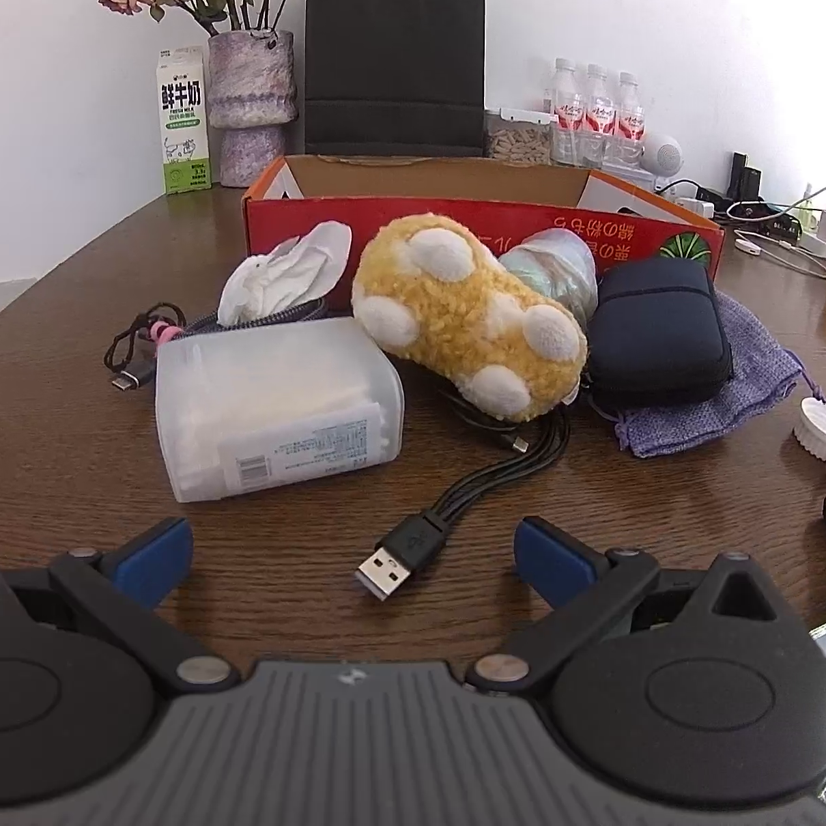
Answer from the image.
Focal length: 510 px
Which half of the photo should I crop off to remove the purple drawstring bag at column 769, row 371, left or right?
Right.
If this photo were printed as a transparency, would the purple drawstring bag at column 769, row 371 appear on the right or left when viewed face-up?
Right.
